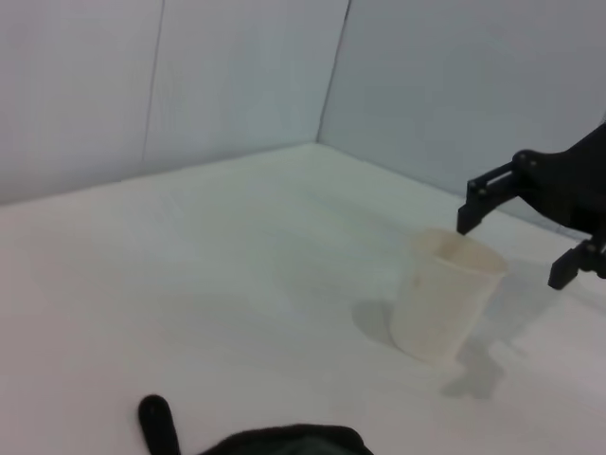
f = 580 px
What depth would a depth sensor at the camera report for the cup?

0.401 m

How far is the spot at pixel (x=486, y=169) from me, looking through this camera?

0.843 m

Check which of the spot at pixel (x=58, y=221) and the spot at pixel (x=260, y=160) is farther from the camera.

The spot at pixel (x=260, y=160)

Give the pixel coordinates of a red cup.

Not visible

